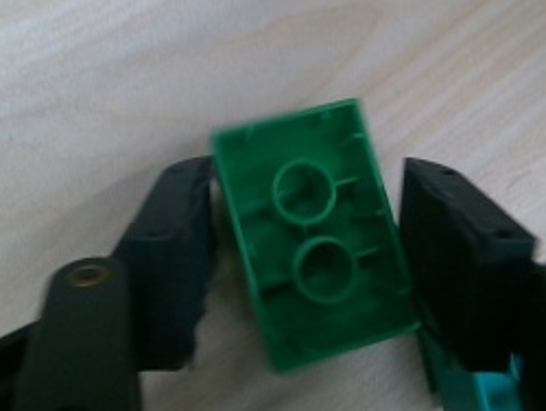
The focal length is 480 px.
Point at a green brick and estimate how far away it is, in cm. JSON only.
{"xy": [326, 267], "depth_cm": 9.0}
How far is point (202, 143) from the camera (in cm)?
11.7
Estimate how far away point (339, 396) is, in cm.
11.4
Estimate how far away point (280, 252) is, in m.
0.088
